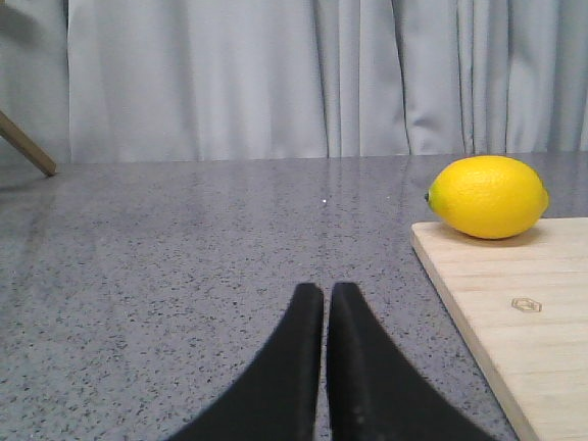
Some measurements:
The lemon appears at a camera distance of thirty-seven centimetres.
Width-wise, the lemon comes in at seven centimetres.
